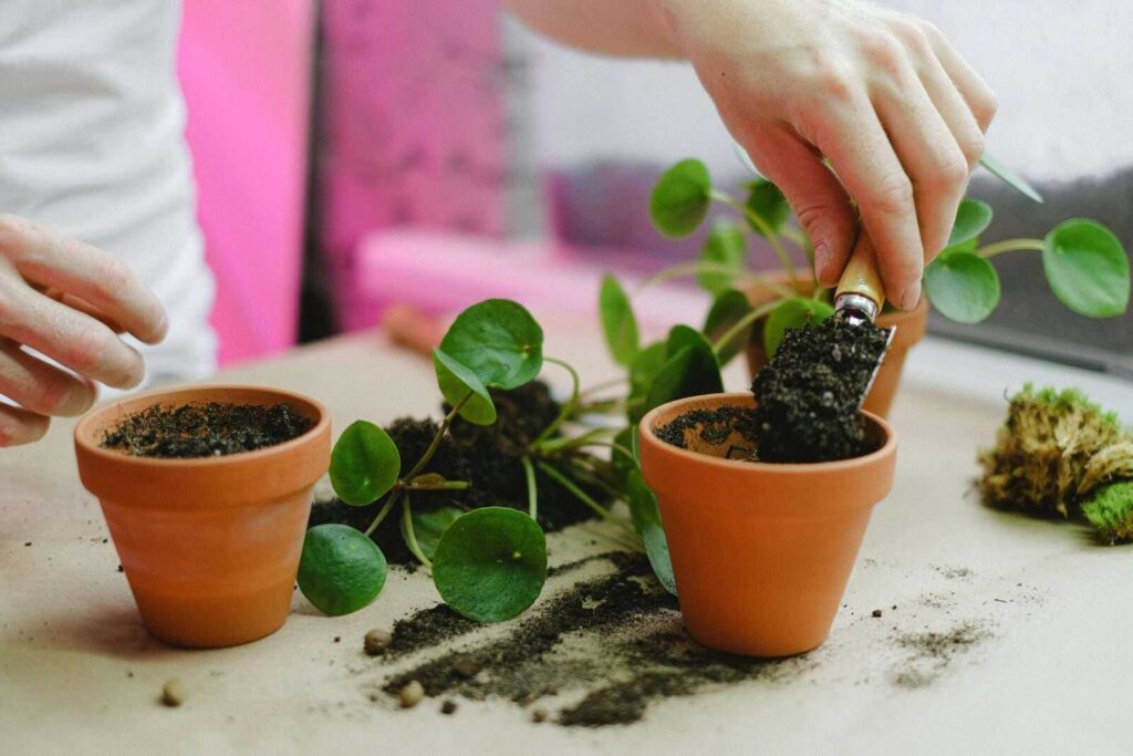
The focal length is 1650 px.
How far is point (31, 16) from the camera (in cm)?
80.6
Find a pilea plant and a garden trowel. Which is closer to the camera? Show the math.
Pilea plant: pixel (802, 299), depth ≈ 72.2 cm
Garden trowel: pixel (863, 298), depth ≈ 63.1 cm
Depths: 63.1 < 72.2
Closer: garden trowel
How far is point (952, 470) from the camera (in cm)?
78.8
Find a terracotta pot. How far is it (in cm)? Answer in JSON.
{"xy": [760, 534], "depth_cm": 57.8}
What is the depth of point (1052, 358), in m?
0.903
